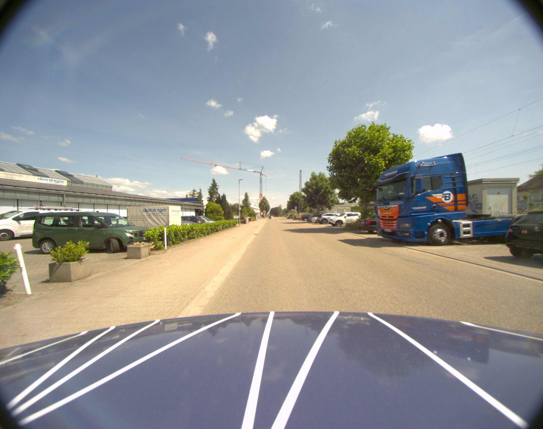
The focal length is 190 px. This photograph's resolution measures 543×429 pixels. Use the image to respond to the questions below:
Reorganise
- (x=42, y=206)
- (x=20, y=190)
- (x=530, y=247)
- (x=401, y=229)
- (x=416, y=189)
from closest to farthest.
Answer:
1. (x=530, y=247)
2. (x=416, y=189)
3. (x=401, y=229)
4. (x=20, y=190)
5. (x=42, y=206)

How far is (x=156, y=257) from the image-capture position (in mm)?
7564

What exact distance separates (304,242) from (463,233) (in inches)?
266

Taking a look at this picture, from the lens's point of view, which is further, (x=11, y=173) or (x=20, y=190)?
(x=11, y=173)

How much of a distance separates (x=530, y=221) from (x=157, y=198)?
105 ft

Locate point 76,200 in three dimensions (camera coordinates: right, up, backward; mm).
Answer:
(-16799, 1338, -16336)

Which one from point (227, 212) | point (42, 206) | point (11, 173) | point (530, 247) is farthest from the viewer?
point (227, 212)

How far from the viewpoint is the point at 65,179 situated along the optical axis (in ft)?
72.6

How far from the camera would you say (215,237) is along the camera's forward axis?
14089mm

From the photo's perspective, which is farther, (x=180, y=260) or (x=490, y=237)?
(x=490, y=237)

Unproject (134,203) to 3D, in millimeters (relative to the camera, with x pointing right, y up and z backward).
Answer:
(-15438, 1462, -21261)

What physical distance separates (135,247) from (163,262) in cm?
129

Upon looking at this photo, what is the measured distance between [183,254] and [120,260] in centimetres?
216

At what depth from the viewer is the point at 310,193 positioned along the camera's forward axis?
31250 mm

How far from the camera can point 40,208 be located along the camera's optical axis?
42.9 ft

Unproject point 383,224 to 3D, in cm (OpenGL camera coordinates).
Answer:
(552, -40, -947)

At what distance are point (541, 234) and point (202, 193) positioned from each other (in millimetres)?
38499

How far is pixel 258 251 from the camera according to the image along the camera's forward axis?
8.66 metres

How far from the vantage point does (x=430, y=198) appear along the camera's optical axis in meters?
7.88

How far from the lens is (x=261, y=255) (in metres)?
7.79

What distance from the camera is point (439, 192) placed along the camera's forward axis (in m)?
7.92

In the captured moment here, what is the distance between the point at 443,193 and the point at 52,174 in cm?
3554

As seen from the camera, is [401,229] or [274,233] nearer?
[401,229]
